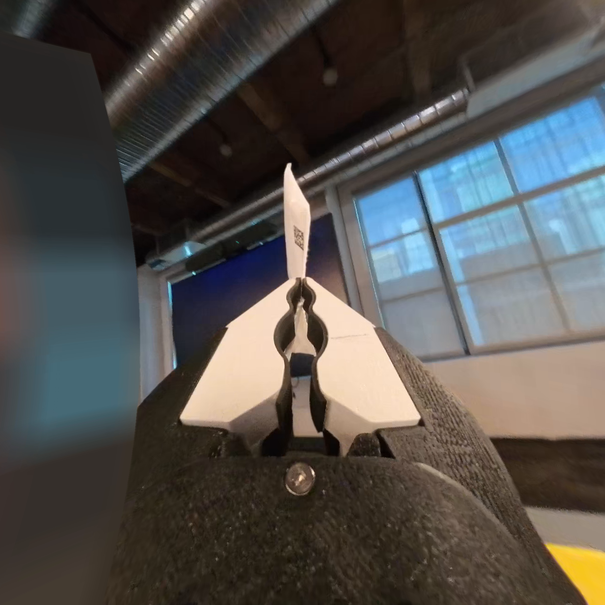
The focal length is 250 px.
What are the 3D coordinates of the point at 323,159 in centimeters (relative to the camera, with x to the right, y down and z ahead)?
(20.7, -139.6, 247.4)

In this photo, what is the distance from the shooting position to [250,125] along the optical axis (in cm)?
256.2

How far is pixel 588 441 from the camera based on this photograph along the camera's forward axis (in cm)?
194.8

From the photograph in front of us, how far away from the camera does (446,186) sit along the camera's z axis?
8.916 feet

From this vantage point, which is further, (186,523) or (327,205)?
(327,205)

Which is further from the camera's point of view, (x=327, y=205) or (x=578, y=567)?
(x=327, y=205)

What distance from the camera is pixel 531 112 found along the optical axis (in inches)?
93.66

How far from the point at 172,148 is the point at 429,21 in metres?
2.417

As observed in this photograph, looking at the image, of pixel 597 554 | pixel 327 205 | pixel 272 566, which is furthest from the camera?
pixel 327 205

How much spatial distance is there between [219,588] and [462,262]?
3053mm

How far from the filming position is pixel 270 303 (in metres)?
0.110

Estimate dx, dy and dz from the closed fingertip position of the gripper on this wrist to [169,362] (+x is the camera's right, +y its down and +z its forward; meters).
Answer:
(-2.244, 1.025, 4.125)

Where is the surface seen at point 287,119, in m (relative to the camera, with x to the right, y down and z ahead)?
(-0.140, -1.753, 2.433)

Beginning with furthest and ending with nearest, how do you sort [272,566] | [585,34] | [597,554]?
[585,34] > [597,554] > [272,566]

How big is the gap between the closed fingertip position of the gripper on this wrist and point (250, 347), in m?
0.074

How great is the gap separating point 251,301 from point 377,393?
5.922ft

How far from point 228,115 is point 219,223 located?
1145mm

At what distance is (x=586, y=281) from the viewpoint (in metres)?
2.129

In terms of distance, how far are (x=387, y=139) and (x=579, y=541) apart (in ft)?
8.569

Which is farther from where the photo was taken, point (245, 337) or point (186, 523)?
point (245, 337)

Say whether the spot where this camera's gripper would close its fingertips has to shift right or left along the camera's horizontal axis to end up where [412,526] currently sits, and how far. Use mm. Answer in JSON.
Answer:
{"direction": "right", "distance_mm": 19}

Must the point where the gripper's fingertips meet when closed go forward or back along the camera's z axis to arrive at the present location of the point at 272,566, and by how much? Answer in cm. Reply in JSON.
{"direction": "back", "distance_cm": 11.3}

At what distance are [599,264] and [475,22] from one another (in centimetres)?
209.7

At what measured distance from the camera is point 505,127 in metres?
2.481

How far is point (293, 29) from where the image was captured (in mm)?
1397

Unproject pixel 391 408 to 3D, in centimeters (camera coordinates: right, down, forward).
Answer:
(2.4, 2.8, 6.8)

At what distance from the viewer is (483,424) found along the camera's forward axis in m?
2.268
